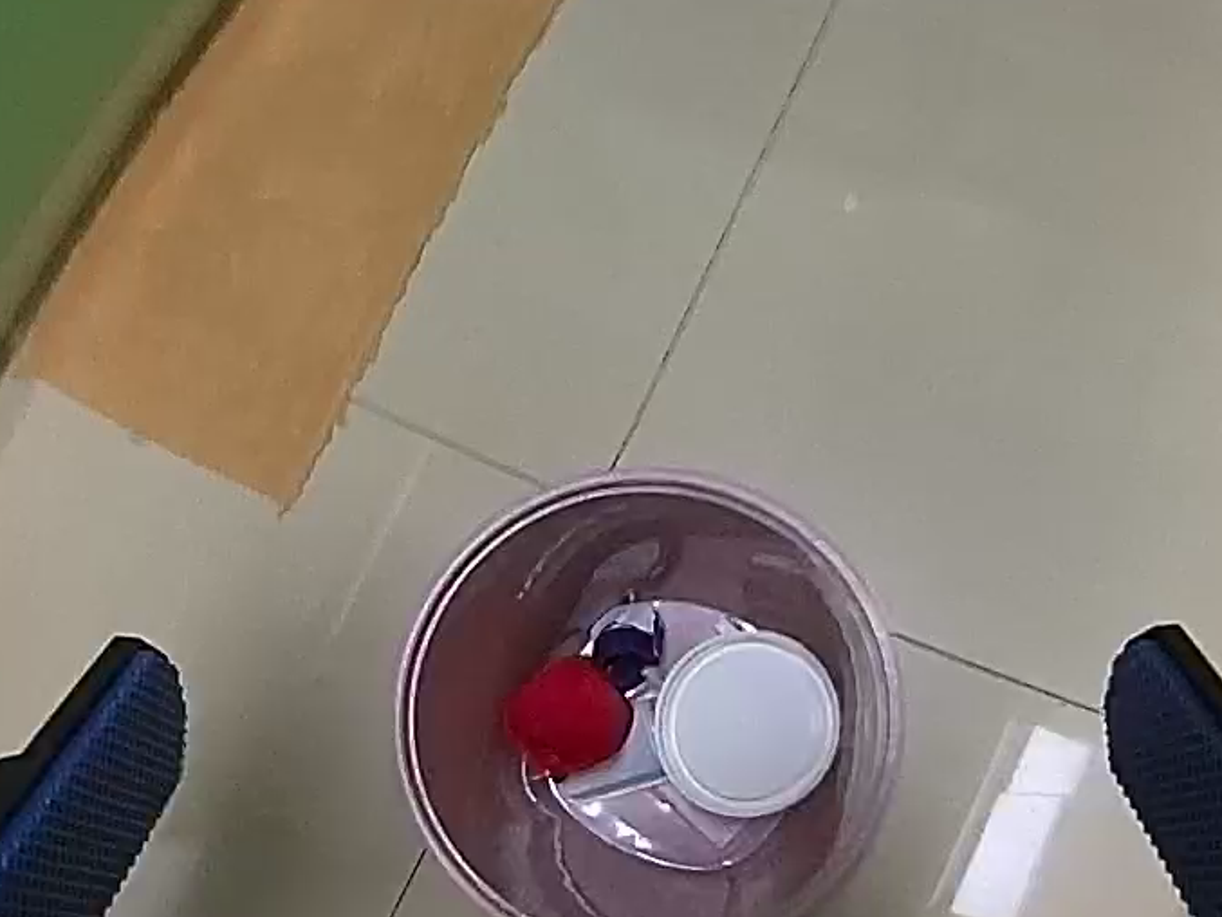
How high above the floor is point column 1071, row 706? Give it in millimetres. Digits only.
0
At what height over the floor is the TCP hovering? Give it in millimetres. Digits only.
522
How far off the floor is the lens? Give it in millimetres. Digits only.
655
